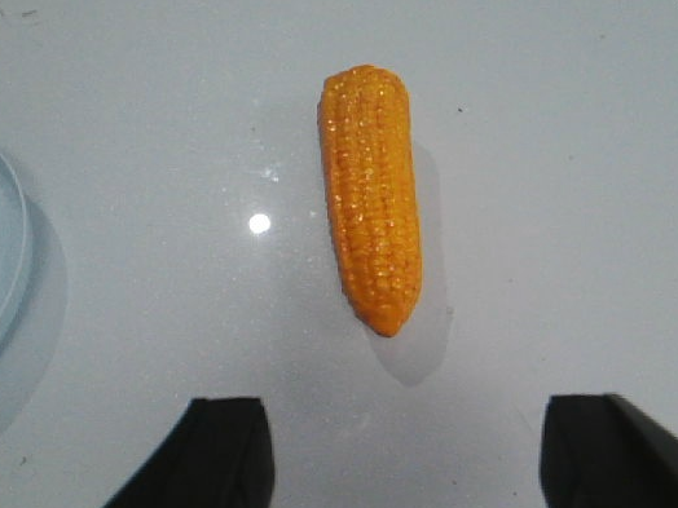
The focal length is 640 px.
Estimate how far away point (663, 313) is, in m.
0.288
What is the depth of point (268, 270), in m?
0.311
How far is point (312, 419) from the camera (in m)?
0.279
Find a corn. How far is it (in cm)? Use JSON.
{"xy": [364, 104], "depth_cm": 29.4}
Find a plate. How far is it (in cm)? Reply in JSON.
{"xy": [4, 220], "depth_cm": 33.3}
